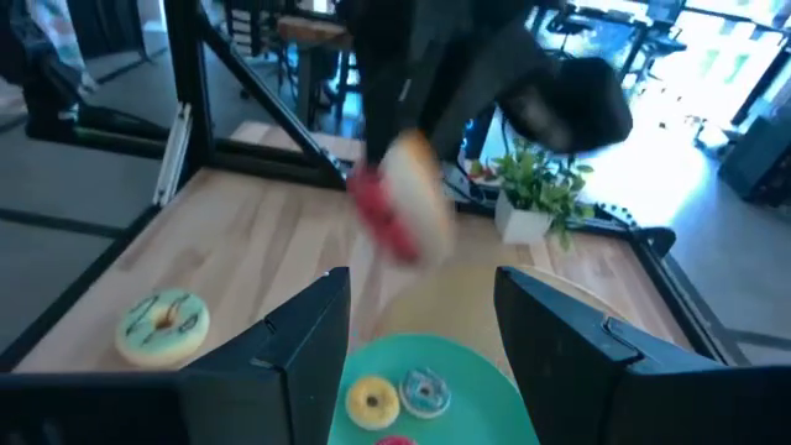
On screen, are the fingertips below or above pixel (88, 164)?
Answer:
The fingertips appear below pixel (88, 164) in the shot.
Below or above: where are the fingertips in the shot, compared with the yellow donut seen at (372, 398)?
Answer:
The fingertips appear above the yellow donut seen at (372, 398) in the shot.
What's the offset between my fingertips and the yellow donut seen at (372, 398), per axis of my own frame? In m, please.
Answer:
Move 0.030 m to the left, 0.226 m down and 0.194 m forward.
